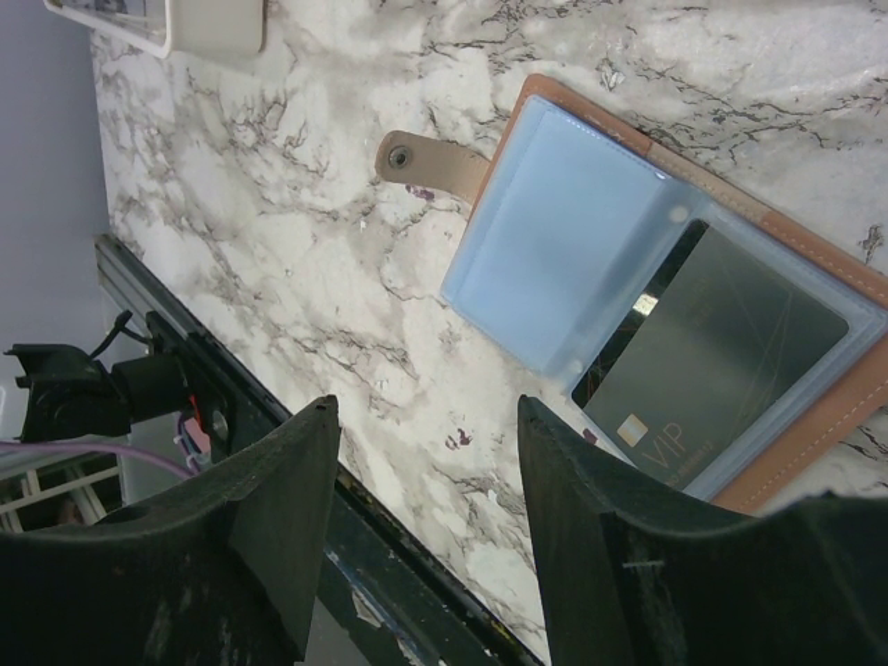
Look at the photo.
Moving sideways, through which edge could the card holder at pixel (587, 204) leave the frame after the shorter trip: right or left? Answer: Right
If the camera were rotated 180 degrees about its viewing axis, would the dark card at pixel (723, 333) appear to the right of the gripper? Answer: No
